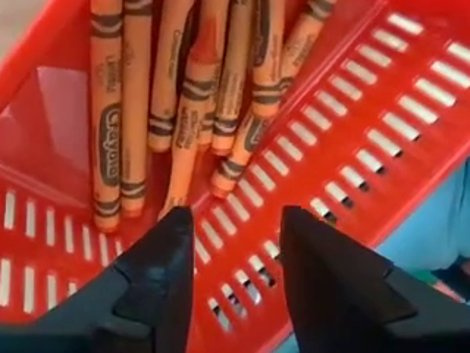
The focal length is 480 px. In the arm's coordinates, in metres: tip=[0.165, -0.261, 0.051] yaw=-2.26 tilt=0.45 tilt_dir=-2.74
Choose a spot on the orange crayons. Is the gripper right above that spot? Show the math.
Orange crayons: at (203, 41)
Spot straight below the gripper: (161, 123)
Offset right in the picture: about 0.014 m
Offset up in the picture: about 0.026 m
Picture right, in the arm's axes = (cos(yaw), sin(yaw)) = (cos(-2.26), sin(-2.26)) = (-0.636, -0.772)
Picture up, in the arm's axes = (-sin(yaw), cos(yaw)) = (0.772, -0.636)
Move = offset right * picture right + offset up * picture up = 0.014 * (-0.636, -0.772) + 0.026 * (0.772, -0.636) = (0.011, -0.027) m
Goal = tip + move = (0.165, -0.261) + (0.011, -0.027) = (0.176, -0.288) m
Distance to move = sqrt(0.011^2 + (-0.027)^2) = 0.029 m
Lined up (within 0.02 m)? 0.029 >= 0.02, so no
